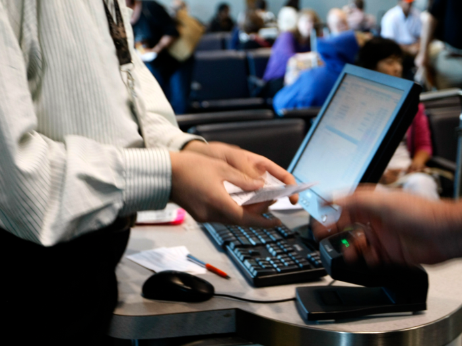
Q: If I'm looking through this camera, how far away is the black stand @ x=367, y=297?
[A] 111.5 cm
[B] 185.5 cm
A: A
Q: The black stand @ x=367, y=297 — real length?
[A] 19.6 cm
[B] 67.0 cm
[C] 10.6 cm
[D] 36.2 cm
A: A
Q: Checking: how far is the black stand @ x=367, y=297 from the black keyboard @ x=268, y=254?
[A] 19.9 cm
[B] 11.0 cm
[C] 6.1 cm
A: A
